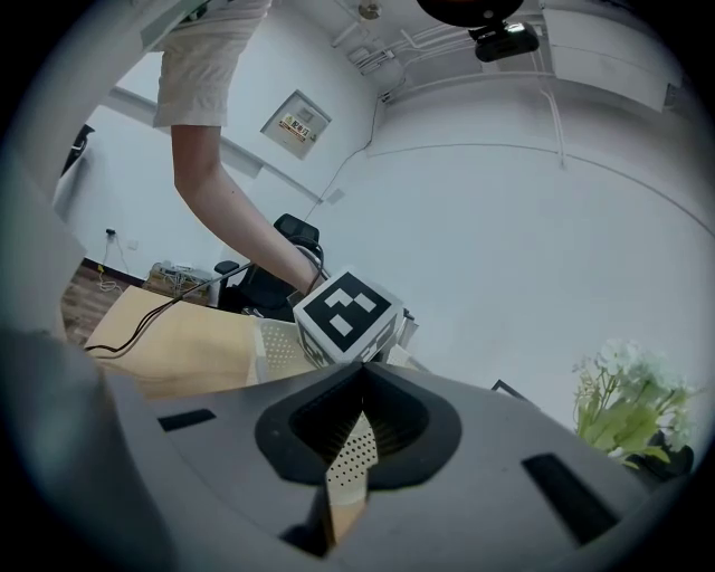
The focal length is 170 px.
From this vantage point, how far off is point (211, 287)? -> 1152 millimeters
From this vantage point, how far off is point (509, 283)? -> 554 millimeters
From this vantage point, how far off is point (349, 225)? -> 1324 millimeters
